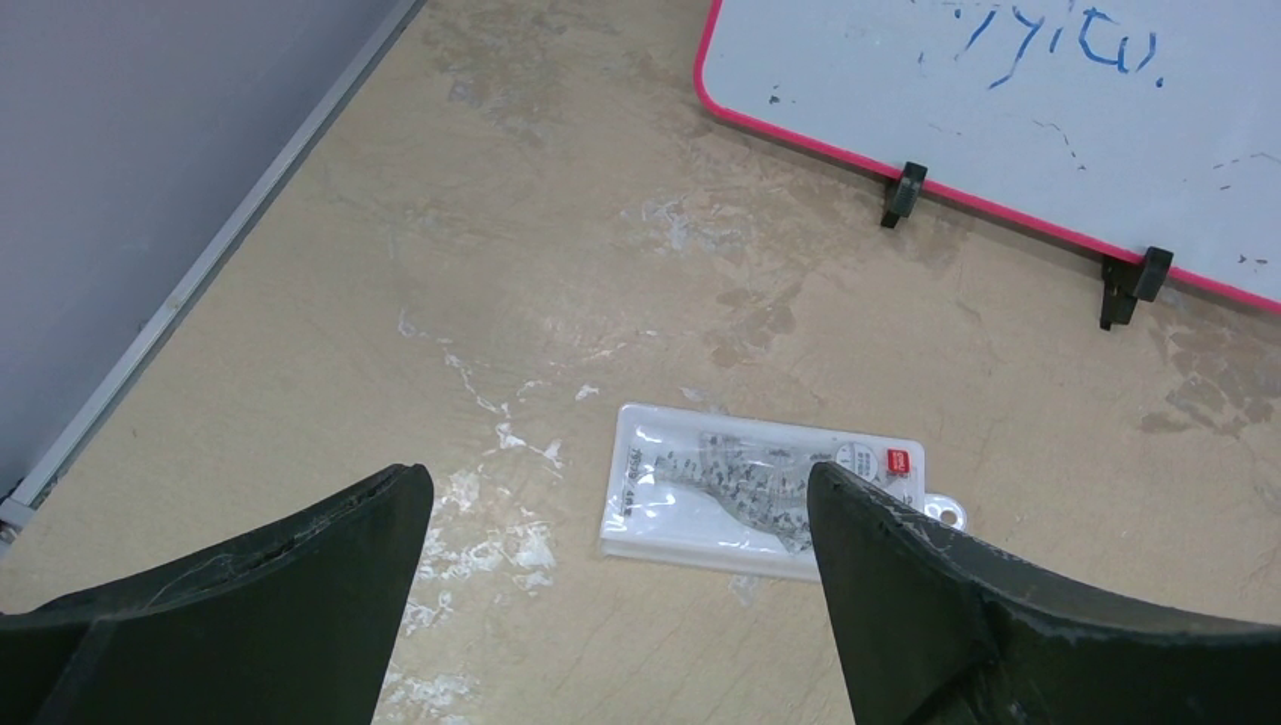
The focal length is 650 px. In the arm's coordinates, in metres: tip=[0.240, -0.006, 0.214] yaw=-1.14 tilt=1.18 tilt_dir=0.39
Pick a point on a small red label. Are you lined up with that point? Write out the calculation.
Small red label: pixel (901, 464)
Going straight down, the gripper lands at: (594, 550)
Gap right in the picture ≈ 0.169 m
Gap up in the picture ≈ 0.047 m
Picture right, in the arm's axes = (cos(yaw), sin(yaw)) = (cos(-1.14), sin(-1.14)) = (0.418, -0.909)
Picture up, in the arm's axes = (-sin(yaw), cos(yaw)) = (0.909, 0.418)
Move = gap right · picture right + gap up · picture up = 0.169 · (0.418, -0.909) + 0.047 · (0.909, 0.418) = (0.113, -0.134) m
Goal = tip + move = (0.240, -0.006) + (0.113, -0.134) = (0.353, -0.140) m
Length of the move = √(0.113² + (-0.134)²) = 0.175 m
Lined up (within 0.02 m)? 0.175 ≥ 0.02, so no
